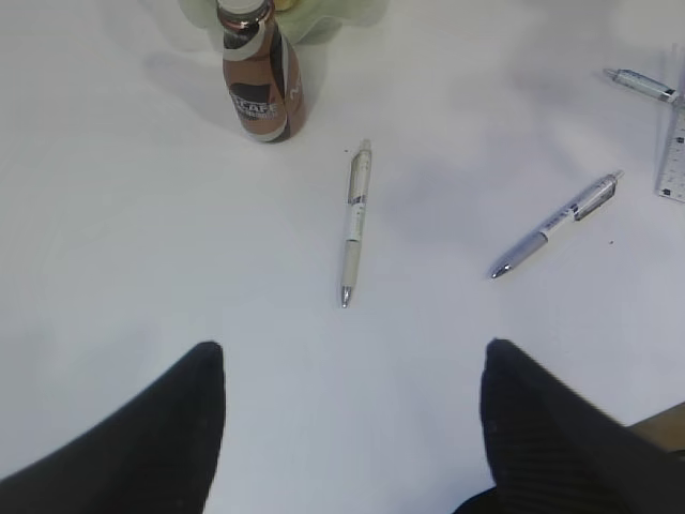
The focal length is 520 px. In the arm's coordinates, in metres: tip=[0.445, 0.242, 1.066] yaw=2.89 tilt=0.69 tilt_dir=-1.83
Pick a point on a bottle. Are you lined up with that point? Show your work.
Bottle: at (262, 77)
Going straight down, the gripper lands at: (343, 403)
Offset right in the picture ~ -0.061 m
Offset up in the picture ~ 0.219 m
Picture right, in the arm's axes = (cos(yaw), sin(yaw)) = (cos(2.89), sin(2.89)) = (-0.969, 0.249)
Picture up, in the arm's axes = (-sin(yaw), cos(yaw)) = (-0.249, -0.969)
Move = offset right * picture right + offset up * picture up = -0.061 * (-0.969, 0.249) + 0.219 * (-0.249, -0.969) = (0.005, -0.227) m
Target = tip + move = (0.445, 0.242) + (0.005, -0.227) = (0.450, 0.015) m
Distance to move = sqrt(0.005**2 + (-0.227)**2) = 0.227 m
Lined up (within 0.02 m)? 0.227 >= 0.02, so no
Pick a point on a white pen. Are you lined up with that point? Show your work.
White pen: at (360, 174)
Going straight down, the gripper lands at: (343, 403)
Offset right in the picture ~ 0.012 m
Offset up in the picture ~ 0.184 m
Picture right, in the arm's axes = (cos(yaw), sin(yaw)) = (cos(2.89), sin(2.89)) = (-0.969, 0.249)
Picture up, in the arm's axes = (-sin(yaw), cos(yaw)) = (-0.249, -0.969)
Move = offset right * picture right + offset up * picture up = 0.012 * (-0.969, 0.249) + 0.184 * (-0.249, -0.969) = (-0.057, -0.175) m
Target = tip + move = (0.445, 0.242) + (-0.057, -0.175) = (0.388, 0.067) m
Distance to move = sqrt((-0.057)**2 + (-0.175)**2) = 0.184 m
Lined up (within 0.02 m)? 0.184 >= 0.02, so no
